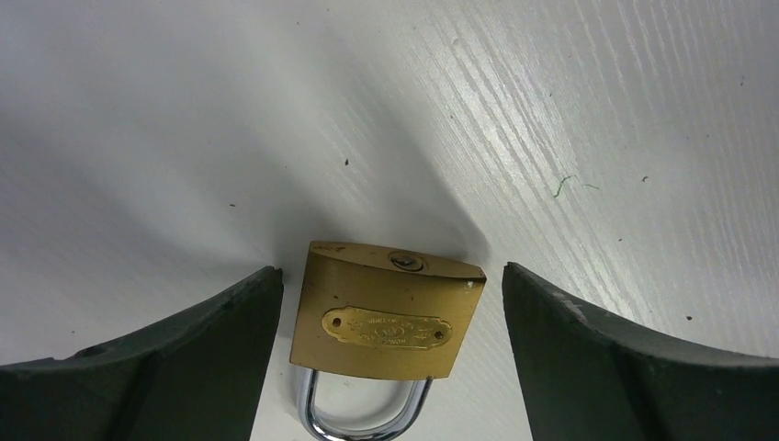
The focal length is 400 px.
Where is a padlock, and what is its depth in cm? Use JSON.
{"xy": [388, 298], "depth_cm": 13.5}
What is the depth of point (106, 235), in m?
0.132
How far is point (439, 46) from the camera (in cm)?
12.1
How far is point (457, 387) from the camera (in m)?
0.184
